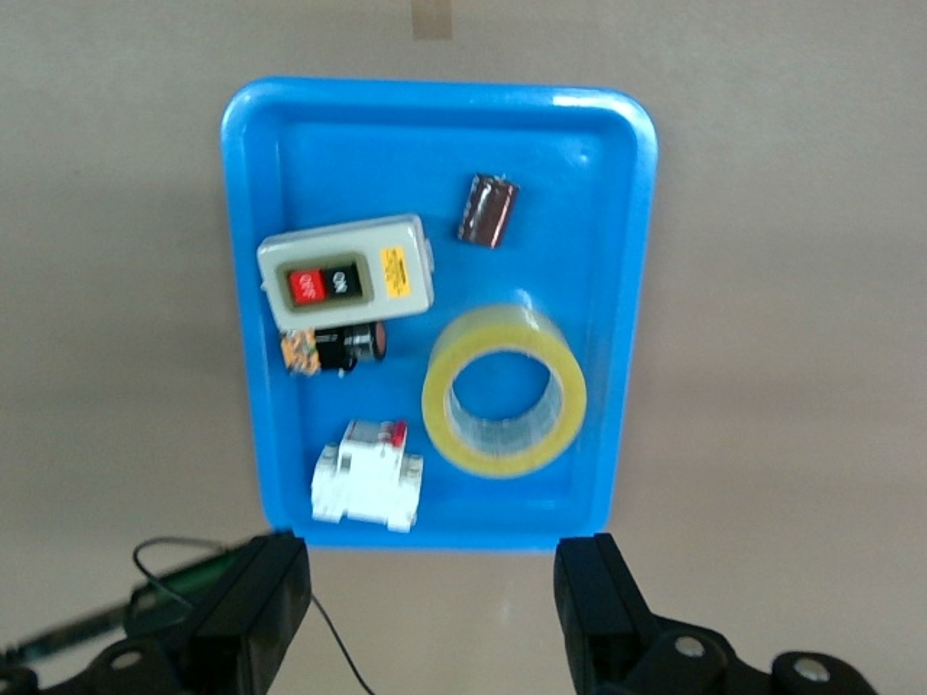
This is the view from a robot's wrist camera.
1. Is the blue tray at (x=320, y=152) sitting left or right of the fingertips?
left
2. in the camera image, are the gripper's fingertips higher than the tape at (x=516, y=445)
no
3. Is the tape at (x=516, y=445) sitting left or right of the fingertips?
right
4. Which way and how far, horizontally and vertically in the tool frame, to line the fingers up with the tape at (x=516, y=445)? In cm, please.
4.4 cm to the right, 2.3 cm down
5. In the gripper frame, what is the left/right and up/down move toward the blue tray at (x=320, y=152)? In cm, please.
8.5 cm to the left, 17.4 cm up
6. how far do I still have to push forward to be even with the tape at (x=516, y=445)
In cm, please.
23.4 cm
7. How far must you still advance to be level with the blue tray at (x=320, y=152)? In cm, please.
21.4 cm
